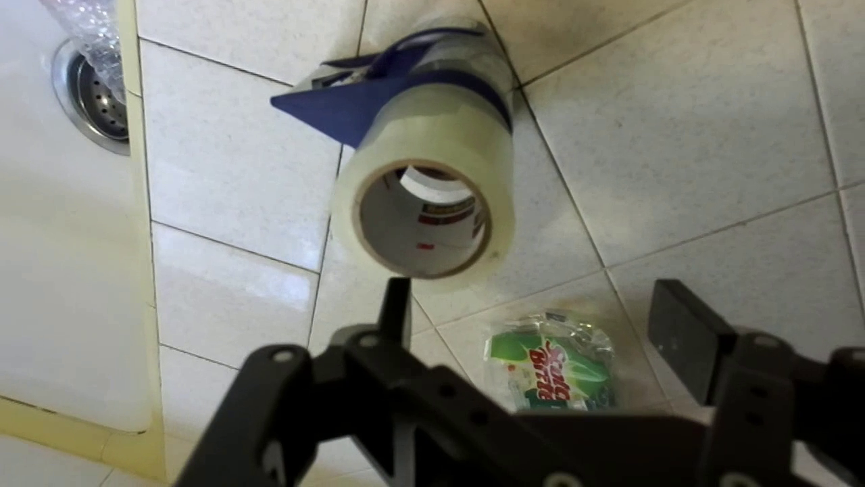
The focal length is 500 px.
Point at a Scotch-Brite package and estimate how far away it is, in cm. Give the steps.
Pixel: (548, 354)
Endpoints: (485, 360), (611, 360)
Span in pixels = 611 - 485 = 126 px
Real span ≈ 7.1 cm
Depth = focal length * real span / span in pixels = 500 * 7.1 / 126 = 28.2 cm
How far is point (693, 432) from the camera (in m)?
0.091
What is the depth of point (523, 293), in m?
0.283
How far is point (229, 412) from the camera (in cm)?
9.3
